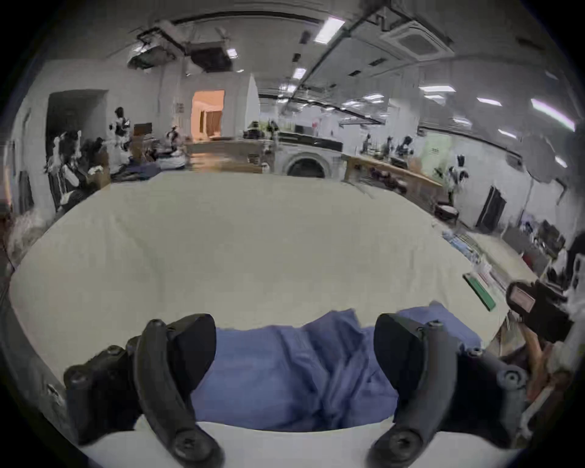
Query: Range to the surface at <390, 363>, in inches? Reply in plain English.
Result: Roughly 2.7 inches.
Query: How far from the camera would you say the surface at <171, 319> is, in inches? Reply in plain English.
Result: 8.4 inches from the camera.
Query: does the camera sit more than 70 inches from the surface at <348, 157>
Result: No
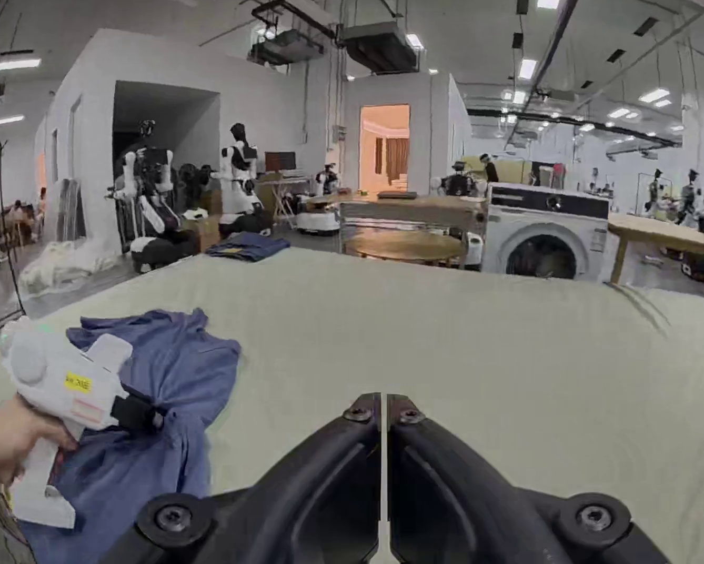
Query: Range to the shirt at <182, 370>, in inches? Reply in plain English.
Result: Roughly 16.1 inches.
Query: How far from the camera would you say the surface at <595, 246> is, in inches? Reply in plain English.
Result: 40.0 inches from the camera.
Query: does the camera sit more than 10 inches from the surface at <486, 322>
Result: Yes
